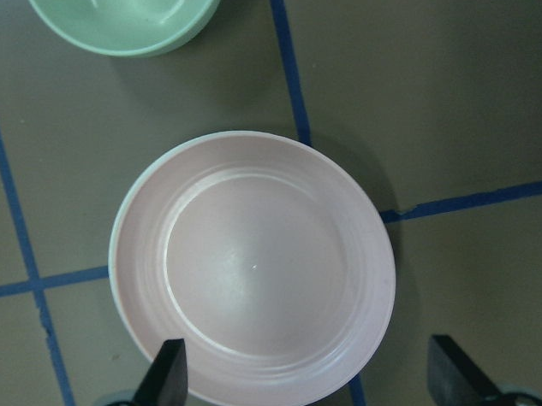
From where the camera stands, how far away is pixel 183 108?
0.32 m

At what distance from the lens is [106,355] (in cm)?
34.7

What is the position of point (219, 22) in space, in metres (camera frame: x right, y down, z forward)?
(-0.040, -0.140, 0.306)

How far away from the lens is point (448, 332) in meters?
0.32

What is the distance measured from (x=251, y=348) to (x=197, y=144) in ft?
0.56

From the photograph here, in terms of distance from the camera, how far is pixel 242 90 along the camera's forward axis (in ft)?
1.02

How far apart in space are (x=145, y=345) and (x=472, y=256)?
0.26 meters

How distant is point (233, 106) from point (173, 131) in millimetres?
53

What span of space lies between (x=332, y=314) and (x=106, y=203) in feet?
0.68

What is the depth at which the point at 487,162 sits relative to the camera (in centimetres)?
30.1

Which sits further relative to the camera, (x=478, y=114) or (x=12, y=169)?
(x=12, y=169)

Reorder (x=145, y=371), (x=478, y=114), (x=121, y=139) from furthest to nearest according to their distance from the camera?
1. (x=145, y=371)
2. (x=121, y=139)
3. (x=478, y=114)

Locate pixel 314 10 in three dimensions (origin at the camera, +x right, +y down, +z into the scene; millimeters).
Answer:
(33, -146, 300)

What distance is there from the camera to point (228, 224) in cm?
31.7

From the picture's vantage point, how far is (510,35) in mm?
290

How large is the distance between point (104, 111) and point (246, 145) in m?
0.12

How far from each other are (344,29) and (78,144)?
23.2 centimetres

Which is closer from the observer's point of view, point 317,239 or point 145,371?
point 317,239

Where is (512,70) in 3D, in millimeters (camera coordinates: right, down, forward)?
(180, -99, 293)

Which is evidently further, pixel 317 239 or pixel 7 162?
pixel 7 162

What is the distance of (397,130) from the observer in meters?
0.30

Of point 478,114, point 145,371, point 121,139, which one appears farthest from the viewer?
point 145,371

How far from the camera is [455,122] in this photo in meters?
0.30
